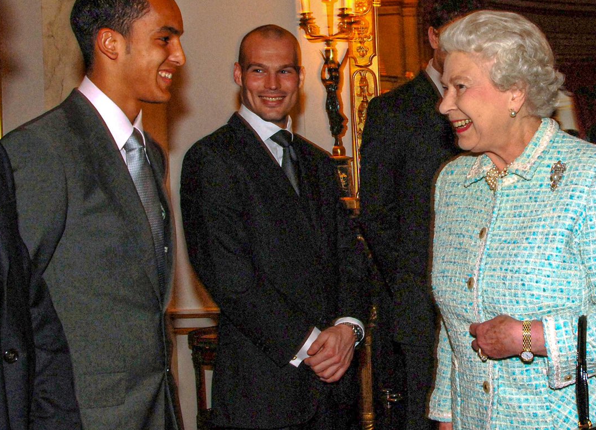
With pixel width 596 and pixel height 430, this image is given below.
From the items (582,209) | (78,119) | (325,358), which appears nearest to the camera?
(582,209)

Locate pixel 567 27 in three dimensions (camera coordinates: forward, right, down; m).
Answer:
(4.80, 1.45, -1.01)

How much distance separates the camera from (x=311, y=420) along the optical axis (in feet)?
10.5

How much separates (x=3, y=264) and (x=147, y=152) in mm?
929

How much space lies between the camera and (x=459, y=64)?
7.85 feet

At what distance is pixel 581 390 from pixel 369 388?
2.71 meters

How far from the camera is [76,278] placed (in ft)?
7.92

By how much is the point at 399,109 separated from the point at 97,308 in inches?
67.8

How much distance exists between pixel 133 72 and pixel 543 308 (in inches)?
55.8

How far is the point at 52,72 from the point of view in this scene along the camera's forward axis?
479 centimetres

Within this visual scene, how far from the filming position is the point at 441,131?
3650 millimetres

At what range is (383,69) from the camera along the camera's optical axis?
196 inches

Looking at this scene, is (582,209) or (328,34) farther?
(328,34)

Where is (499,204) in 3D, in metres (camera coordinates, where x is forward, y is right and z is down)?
(2.29, 0.51, -0.03)

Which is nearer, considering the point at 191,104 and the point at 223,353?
the point at 223,353

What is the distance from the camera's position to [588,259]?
83.6 inches

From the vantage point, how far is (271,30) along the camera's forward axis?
11.5 ft

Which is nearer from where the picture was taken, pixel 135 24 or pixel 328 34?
pixel 135 24

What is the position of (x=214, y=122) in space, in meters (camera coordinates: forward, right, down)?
(5.30, -0.48, -0.54)

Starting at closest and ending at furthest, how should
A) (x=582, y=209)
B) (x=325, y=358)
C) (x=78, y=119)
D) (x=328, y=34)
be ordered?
(x=582, y=209) → (x=78, y=119) → (x=325, y=358) → (x=328, y=34)

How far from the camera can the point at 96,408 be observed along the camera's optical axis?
239cm

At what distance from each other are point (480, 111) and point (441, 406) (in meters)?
0.82

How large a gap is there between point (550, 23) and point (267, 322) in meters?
2.64
